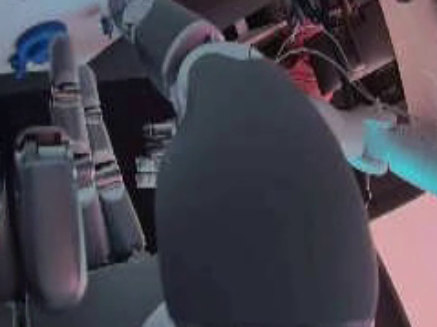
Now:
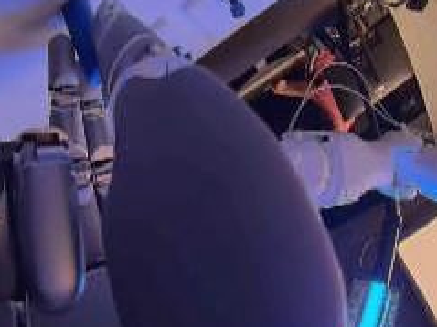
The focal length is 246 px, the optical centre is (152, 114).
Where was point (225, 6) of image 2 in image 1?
out of view
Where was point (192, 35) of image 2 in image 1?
out of view
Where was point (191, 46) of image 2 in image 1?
out of view
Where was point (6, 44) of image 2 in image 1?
out of view
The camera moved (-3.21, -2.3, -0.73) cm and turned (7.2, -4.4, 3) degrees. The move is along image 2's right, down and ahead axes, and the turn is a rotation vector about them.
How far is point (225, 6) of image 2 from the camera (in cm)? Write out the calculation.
Same point in image 1: out of view, so can't triangulate
Depth ≈ 24.3 cm
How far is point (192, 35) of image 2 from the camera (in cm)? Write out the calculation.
Same point in image 1: out of view, so can't triangulate
Depth ≈ 26.8 cm
